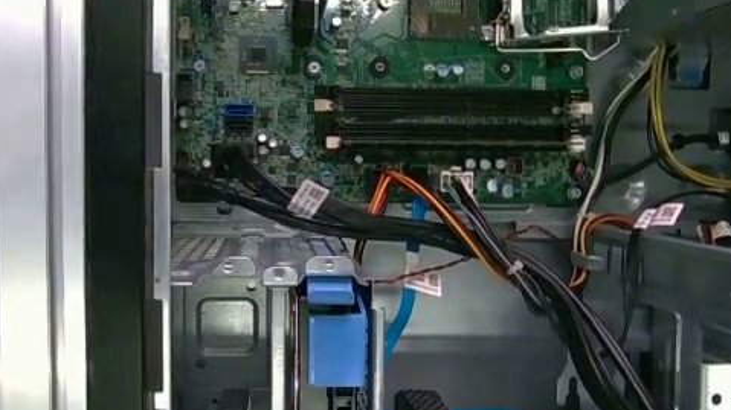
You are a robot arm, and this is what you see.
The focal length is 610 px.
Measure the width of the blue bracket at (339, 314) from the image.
Close to 2.1 cm.
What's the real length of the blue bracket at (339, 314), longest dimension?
Roughly 4.0 cm.
